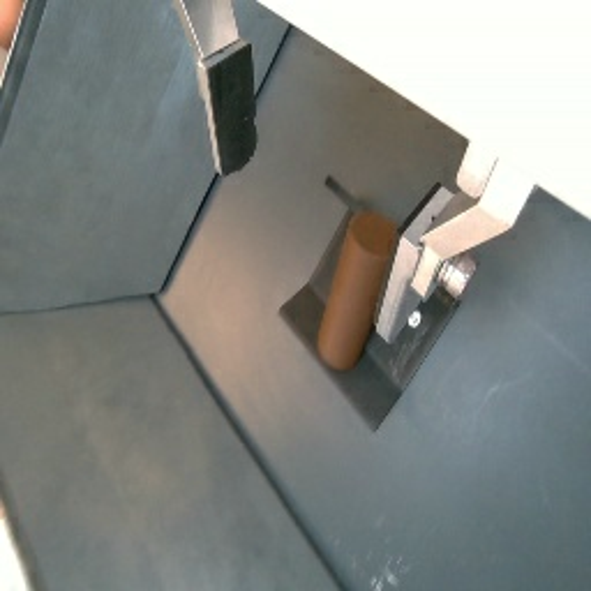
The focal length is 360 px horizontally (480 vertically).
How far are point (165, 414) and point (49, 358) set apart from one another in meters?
0.149

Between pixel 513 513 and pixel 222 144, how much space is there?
0.304 metres

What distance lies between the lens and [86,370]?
0.413 m

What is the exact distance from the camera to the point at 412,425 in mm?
322

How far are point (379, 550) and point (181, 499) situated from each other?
19.6 cm

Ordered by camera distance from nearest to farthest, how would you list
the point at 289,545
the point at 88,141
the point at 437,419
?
1. the point at 437,419
2. the point at 289,545
3. the point at 88,141

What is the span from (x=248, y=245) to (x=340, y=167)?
12.1cm

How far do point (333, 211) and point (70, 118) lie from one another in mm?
289

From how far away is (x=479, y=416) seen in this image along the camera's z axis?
298 mm

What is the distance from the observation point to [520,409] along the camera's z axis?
28.5 centimetres

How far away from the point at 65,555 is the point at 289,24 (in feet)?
1.489

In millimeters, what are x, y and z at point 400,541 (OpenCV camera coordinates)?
(101, 167, 324)

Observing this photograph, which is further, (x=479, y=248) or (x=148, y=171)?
(x=148, y=171)

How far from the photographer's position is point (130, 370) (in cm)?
41.7

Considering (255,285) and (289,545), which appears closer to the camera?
(289,545)

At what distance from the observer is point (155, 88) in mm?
383

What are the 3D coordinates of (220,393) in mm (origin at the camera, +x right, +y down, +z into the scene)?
(-79, 86, 419)

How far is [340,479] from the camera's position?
350 millimetres

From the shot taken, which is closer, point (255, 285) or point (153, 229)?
point (255, 285)

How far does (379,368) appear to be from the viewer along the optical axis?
0.328 metres

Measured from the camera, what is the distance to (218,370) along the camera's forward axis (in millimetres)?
421

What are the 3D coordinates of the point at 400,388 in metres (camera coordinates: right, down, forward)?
(0.099, 0.063, 0.320)

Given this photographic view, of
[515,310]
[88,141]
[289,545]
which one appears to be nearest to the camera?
[515,310]
